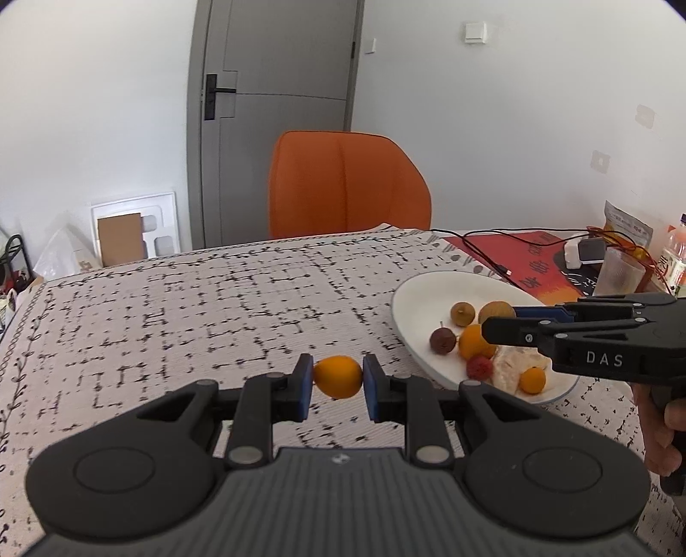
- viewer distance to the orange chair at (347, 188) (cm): 80.4
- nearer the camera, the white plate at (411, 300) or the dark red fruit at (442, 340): dark red fruit
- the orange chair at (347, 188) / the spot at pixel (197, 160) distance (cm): 97.3
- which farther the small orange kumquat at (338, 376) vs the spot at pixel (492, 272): spot at pixel (492, 272)
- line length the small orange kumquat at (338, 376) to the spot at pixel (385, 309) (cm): 22.3
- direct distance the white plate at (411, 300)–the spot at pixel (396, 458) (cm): 27.0
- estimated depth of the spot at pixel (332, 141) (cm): 76.6
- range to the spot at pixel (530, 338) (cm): 16.4
